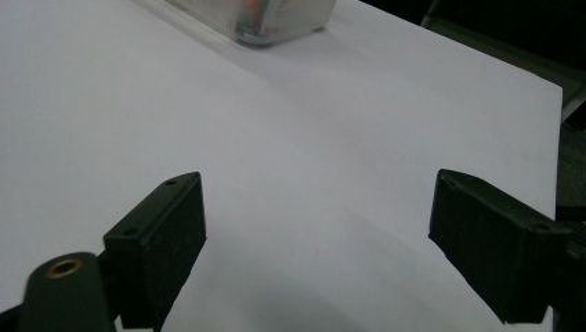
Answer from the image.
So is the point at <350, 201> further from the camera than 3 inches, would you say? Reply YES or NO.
YES
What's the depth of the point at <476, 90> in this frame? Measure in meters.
approximately 0.303 meters
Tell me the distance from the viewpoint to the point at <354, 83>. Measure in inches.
approximately 10.4 inches
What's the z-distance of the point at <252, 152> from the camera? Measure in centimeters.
approximately 17.8 centimeters
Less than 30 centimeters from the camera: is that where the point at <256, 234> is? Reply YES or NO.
YES
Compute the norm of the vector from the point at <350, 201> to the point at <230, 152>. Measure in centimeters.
approximately 7.4 centimeters
